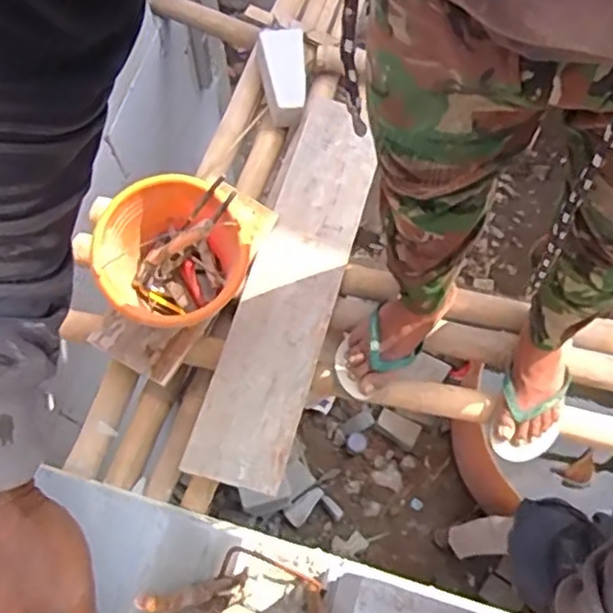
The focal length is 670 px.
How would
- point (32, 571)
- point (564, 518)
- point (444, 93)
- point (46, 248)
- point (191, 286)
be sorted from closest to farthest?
1. point (32, 571)
2. point (46, 248)
3. point (444, 93)
4. point (191, 286)
5. point (564, 518)

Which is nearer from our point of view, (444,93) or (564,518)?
(444,93)

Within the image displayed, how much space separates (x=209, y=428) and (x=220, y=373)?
0.10 meters

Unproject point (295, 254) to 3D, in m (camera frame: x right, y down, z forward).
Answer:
(-0.023, -0.101, 1.302)

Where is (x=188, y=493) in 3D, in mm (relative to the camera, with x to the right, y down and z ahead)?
(-220, 346, 1235)

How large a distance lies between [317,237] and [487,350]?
0.39m

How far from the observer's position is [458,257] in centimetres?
107.4

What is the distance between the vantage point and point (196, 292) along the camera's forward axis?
1177 millimetres

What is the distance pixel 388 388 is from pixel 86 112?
0.94 metres

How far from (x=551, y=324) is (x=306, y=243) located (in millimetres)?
474

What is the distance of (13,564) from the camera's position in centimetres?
32.0

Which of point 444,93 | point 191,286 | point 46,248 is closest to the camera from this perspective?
point 46,248

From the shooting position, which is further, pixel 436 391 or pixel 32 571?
pixel 436 391

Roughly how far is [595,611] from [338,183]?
1.13 metres

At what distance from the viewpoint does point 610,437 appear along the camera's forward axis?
1211 millimetres

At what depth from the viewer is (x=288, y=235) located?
4.311 feet

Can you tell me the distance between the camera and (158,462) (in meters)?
1.23

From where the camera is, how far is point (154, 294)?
120.8 centimetres

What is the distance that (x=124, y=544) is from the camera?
1.356 ft

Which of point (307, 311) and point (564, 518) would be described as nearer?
point (307, 311)

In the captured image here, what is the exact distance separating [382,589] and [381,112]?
51.4 centimetres

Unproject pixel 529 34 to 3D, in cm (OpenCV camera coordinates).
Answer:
(13.9, -17.1, 42.2)

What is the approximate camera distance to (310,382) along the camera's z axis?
1.20 m
